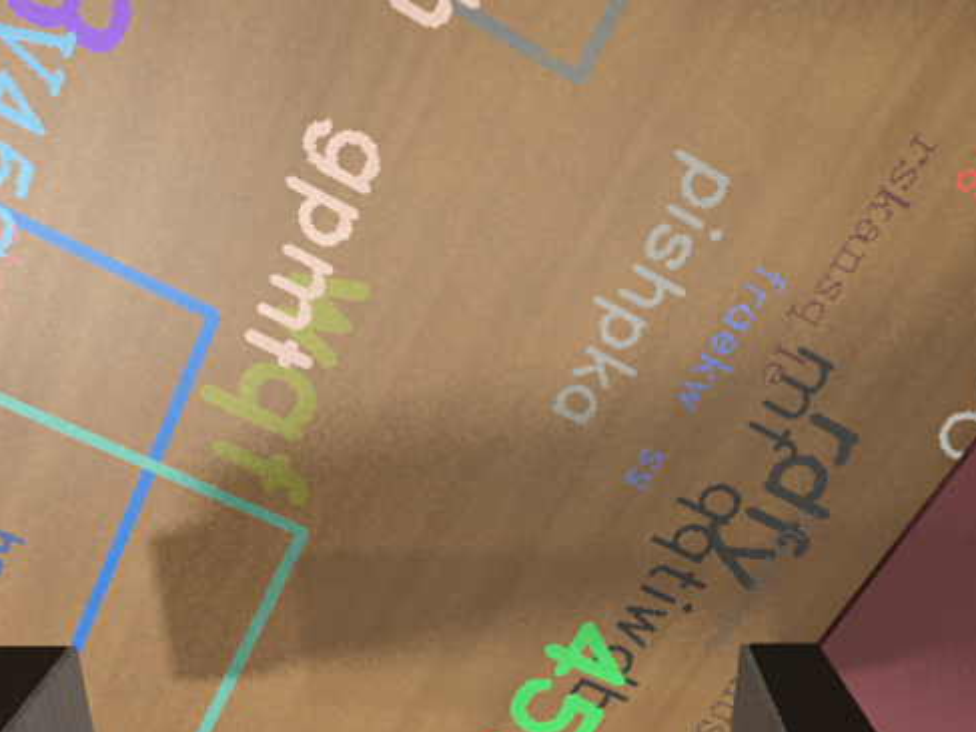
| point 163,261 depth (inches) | 4.2 |
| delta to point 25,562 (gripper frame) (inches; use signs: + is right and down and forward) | [-2.1, -0.4, 0.9] |
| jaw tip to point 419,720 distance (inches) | 1.1 |
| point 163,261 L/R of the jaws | left |
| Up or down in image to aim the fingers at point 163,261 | up |
